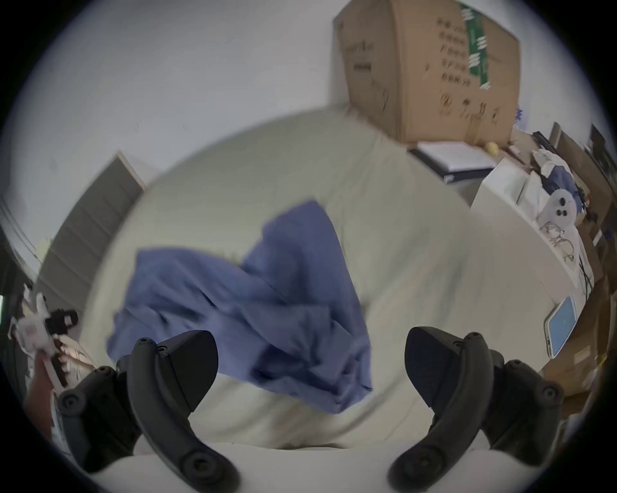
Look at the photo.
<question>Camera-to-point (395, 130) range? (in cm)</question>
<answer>41.4 cm</answer>
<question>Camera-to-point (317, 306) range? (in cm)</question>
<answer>21.3 cm</answer>
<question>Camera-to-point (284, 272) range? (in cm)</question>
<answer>25.5 cm</answer>
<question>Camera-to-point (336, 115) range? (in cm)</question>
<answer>65.9 cm</answer>
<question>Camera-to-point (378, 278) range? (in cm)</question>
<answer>23.5 cm</answer>
